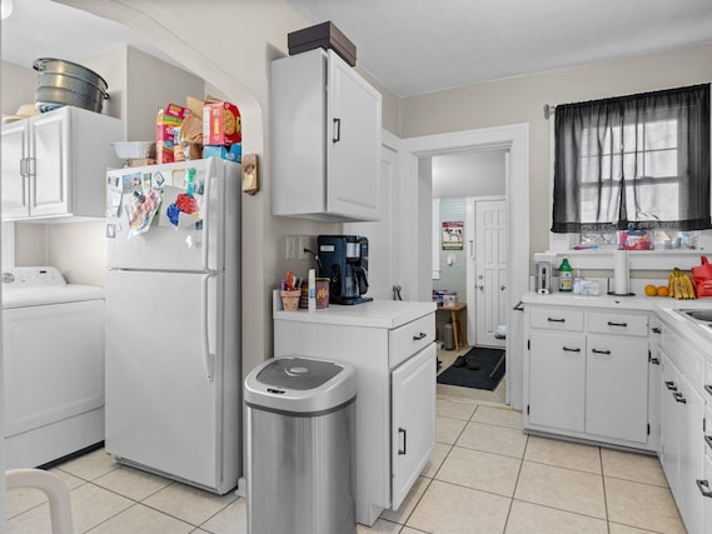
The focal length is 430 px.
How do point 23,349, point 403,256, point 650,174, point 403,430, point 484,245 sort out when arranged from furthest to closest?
point 484,245 > point 403,256 > point 650,174 > point 23,349 > point 403,430

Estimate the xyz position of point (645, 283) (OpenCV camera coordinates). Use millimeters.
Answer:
(2013, 113, 2885)

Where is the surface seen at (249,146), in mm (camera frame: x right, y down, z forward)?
(-541, -614, 2194)

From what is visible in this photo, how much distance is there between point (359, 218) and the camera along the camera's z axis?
98.8 inches

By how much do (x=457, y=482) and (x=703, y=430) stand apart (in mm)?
1190

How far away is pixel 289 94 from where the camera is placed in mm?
2147

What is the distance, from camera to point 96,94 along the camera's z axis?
2877mm

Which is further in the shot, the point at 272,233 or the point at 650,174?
the point at 650,174

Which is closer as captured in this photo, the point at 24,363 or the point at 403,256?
the point at 24,363

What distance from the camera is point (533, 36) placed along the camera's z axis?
8.87 ft

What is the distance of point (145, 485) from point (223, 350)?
2.83 feet

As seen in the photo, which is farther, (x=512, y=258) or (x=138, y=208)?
(x=512, y=258)

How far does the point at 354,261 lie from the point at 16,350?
74.4 inches

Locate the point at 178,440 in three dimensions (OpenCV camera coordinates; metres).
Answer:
(-0.91, 0.89, 2.21)

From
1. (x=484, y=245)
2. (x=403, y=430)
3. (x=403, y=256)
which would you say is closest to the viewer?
(x=403, y=430)

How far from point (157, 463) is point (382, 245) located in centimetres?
213

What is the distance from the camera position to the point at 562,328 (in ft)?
8.82

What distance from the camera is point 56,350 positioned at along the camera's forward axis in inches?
100

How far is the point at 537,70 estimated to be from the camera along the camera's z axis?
319 cm

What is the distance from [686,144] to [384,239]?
2.19m

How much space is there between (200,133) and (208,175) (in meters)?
0.39

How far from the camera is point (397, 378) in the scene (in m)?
1.90

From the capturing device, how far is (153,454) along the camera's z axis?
2296mm
